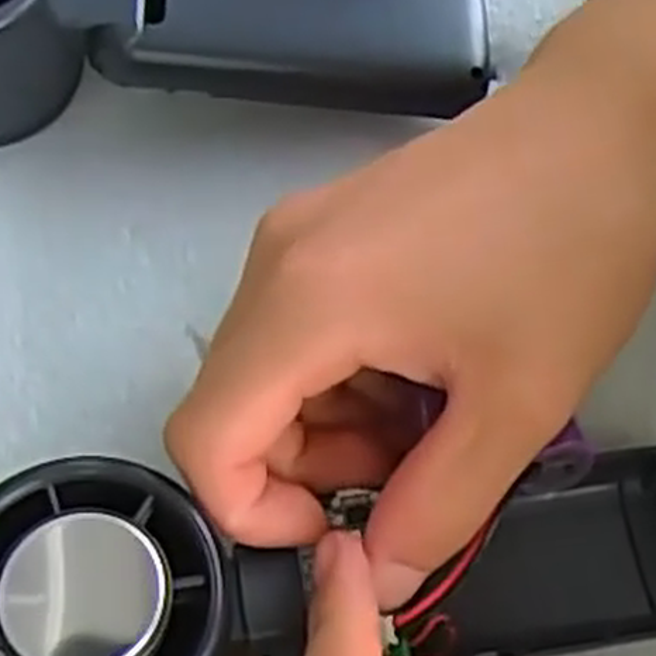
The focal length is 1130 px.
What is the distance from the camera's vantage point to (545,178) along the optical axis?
22.1 cm

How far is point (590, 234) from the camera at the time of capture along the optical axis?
8.65 inches

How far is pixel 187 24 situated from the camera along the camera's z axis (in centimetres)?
29.0

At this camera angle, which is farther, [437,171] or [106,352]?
[106,352]

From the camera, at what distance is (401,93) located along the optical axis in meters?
0.301

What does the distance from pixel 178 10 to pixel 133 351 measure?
0.292 feet

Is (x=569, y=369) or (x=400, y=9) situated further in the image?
(x=400, y=9)

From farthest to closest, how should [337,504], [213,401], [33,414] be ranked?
[33,414] → [337,504] → [213,401]

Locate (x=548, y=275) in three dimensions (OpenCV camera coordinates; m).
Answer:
(0.043, -0.010, 0.217)

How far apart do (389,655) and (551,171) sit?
0.106 m

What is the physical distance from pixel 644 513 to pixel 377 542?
7.1 centimetres

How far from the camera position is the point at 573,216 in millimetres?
219

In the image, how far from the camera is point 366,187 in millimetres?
226

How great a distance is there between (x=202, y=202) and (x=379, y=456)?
3.61 inches

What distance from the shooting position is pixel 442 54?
302 millimetres

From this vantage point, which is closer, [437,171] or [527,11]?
[437,171]

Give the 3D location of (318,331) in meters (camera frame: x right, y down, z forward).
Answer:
(-0.002, 0.001, 0.214)

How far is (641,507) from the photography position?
0.264 meters

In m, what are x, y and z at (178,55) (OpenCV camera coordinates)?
(-0.038, -0.070, 0.288)

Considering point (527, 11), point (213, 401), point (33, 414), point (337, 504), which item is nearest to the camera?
point (213, 401)

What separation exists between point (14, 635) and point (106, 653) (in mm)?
17

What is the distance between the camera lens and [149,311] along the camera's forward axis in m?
0.297

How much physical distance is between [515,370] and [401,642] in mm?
65
